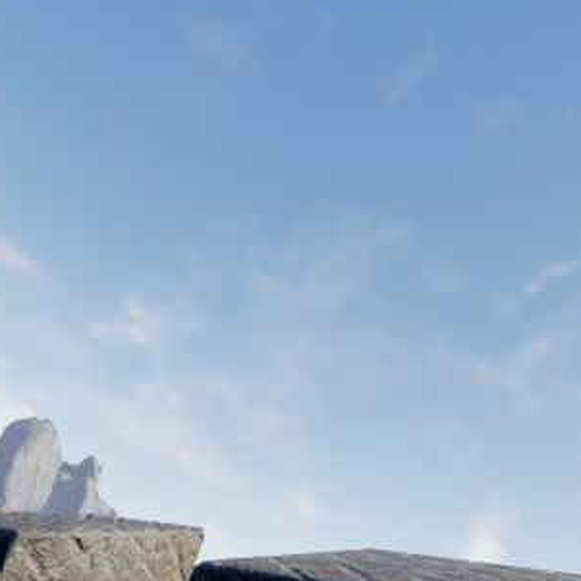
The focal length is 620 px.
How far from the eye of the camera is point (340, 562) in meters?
2.35

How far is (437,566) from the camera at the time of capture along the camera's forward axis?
242 centimetres

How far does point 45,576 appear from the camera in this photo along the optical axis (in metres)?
2.90

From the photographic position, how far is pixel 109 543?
10.6ft
